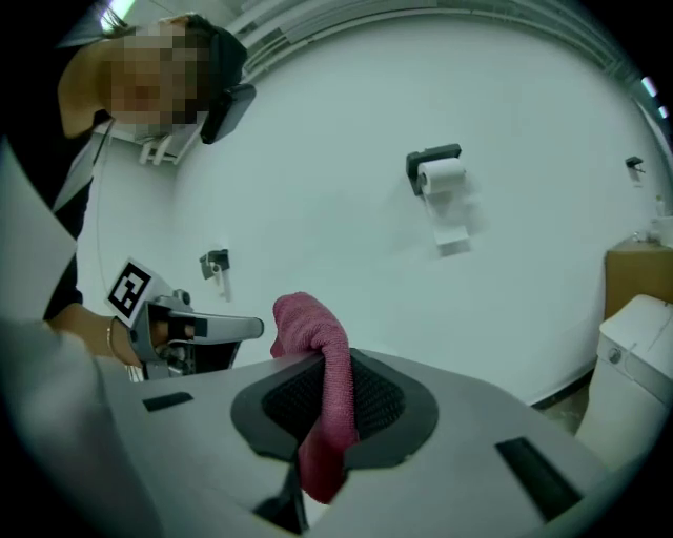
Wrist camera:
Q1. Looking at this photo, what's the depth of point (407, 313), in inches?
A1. The range from the camera to point (407, 313) is 19.0 inches.

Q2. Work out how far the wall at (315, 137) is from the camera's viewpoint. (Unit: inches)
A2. Along the camera's viewing axis, the wall at (315, 137) is 22.7 inches out.

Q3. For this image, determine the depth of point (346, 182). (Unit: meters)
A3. From the lens, point (346, 182) is about 0.539 meters away.

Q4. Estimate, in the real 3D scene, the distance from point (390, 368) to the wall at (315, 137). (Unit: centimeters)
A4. Straight-line distance, point (390, 368) to the wall at (315, 137): 82.0 centimeters.

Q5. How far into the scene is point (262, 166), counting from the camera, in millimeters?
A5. Point (262, 166) sits 693 millimeters from the camera.

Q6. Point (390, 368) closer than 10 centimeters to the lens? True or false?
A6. true

